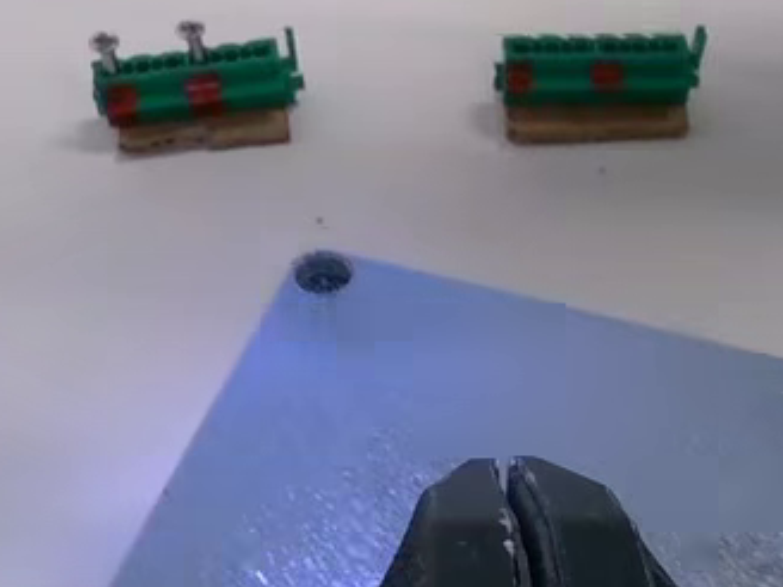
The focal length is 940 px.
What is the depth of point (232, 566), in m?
0.103
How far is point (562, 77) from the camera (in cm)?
21.4
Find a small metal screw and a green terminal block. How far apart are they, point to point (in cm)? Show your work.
Small metal screw: pixel (103, 41), depth ≈ 20.6 cm
Green terminal block: pixel (574, 89), depth ≈ 21.4 cm
Gap in the image plane ≈ 10.6 cm
Depth gap = 21.4 - 20.6 = 0.8 cm
Total distance = sqrt(gap in the image plane^2 + depth gap^2) = sqrt(10.6^2 + 0.8^2) = 10.6 cm
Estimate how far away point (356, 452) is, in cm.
11.2
